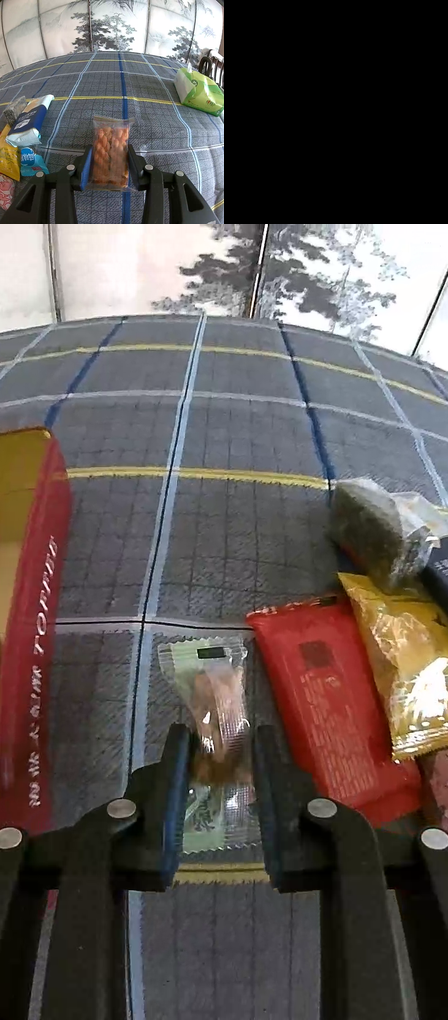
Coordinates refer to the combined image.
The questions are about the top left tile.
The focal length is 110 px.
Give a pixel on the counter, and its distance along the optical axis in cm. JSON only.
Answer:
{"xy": [145, 89], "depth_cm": 21.5}

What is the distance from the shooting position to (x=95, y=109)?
17.1cm

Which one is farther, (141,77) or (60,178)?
(141,77)

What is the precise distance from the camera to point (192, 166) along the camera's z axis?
99mm

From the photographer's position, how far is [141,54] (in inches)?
16.58

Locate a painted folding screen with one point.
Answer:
[116, 26]

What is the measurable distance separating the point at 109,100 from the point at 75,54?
370 millimetres

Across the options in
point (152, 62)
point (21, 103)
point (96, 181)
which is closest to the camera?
point (96, 181)

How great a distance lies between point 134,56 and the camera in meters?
0.386

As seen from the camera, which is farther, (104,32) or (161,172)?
(104,32)

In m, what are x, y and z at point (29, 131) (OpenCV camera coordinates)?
(-0.095, 0.021, 0.093)

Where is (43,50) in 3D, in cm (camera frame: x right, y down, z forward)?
(-66.3, -63.2, 75.6)

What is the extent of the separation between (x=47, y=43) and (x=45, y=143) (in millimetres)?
1056

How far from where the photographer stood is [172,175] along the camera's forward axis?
0.210 ft

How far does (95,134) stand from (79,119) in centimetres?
5.2

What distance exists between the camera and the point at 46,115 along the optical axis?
0.529 feet

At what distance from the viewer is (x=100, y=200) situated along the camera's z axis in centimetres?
8.1

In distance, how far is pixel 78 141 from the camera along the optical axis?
0.130 m

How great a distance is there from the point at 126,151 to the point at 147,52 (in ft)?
3.423
